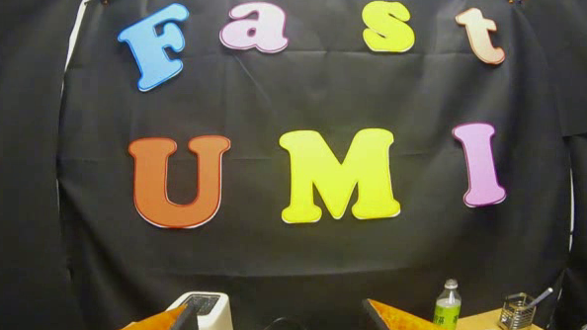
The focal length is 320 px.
The distance between the lens and the spot at (185, 206) is 85.2 cm.
In this image, the depth of the spot at (121, 19) is roughly 94.4 cm.
Measured from the camera, the spot at (104, 201) is 83.1 cm away.
